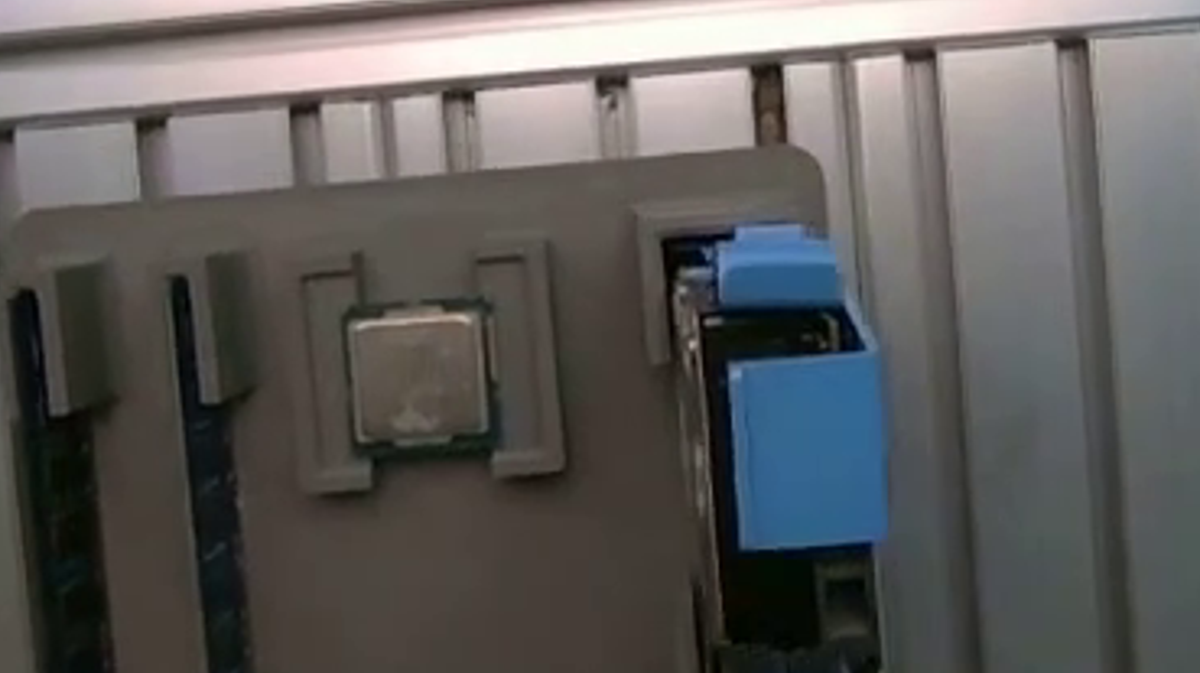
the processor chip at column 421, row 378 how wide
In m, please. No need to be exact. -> The processor chip at column 421, row 378: about 0.03 metres.
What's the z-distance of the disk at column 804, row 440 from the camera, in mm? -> Depth: 174 millimetres.
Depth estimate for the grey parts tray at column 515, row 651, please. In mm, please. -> It's 326 millimetres away.
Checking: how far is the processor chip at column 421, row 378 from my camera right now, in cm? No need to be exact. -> Close to 31 centimetres.
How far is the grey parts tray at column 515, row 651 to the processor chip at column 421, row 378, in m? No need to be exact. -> About 0.08 metres, straight-line.
